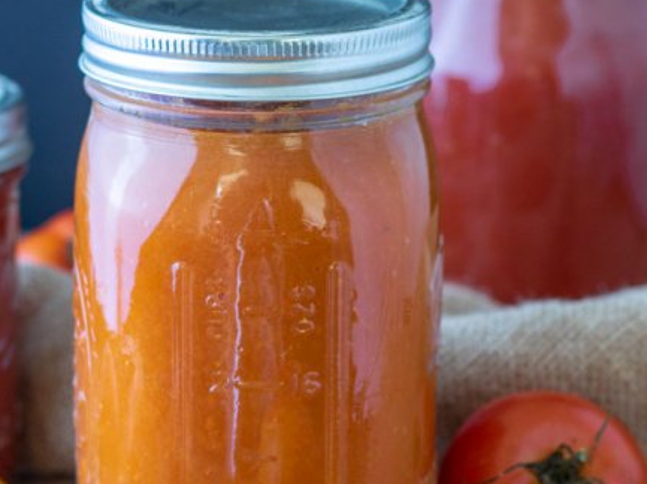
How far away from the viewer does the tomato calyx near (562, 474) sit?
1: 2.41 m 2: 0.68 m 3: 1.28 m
2
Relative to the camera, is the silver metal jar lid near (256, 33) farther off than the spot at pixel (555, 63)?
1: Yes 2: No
2
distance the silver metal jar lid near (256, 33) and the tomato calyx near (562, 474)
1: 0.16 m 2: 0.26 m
1
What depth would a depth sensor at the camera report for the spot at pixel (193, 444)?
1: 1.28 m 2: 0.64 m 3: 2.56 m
2
